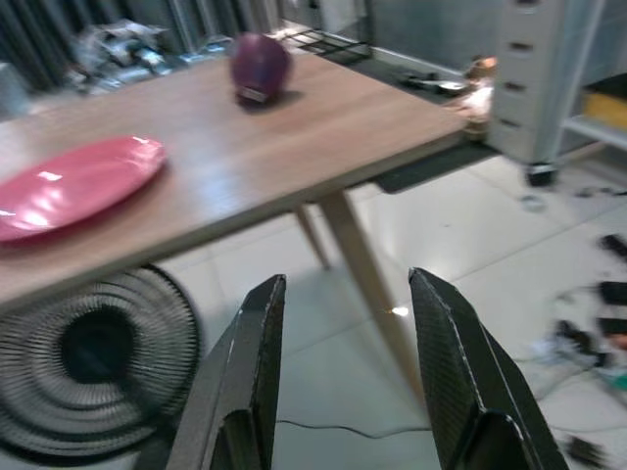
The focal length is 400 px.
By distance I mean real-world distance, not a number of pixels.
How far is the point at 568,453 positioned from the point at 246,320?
97.4cm

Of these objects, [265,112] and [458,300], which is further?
[265,112]

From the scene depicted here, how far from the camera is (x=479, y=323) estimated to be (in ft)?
0.284

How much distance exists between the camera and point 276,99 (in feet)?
1.901

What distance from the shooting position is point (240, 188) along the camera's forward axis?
1.290ft

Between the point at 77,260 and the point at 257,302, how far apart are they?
32.3 cm

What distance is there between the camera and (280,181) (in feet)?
1.269

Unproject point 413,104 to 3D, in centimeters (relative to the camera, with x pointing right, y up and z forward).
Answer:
(11.4, 15.4, 47.0)

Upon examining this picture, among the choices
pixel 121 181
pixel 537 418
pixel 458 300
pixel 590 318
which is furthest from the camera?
pixel 590 318

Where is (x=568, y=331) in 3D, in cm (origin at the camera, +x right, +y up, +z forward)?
(61.4, -23.6, 96.7)

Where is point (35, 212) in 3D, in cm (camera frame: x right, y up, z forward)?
(-29.8, 2.3, 42.0)

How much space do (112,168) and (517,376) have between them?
515 mm

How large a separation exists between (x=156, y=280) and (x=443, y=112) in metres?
0.499

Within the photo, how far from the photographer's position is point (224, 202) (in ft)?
1.239

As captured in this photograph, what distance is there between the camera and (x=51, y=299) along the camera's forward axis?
1.102 ft

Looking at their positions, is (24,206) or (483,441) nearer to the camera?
(483,441)

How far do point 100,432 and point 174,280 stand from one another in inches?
9.80

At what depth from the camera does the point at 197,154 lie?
48.1 cm

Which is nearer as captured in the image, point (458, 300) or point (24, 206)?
point (458, 300)

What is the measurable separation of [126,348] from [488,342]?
66.0 cm

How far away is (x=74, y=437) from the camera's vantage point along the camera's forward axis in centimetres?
58.6

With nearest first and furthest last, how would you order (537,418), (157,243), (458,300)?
(537,418), (458,300), (157,243)

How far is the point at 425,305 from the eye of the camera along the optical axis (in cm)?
9.5
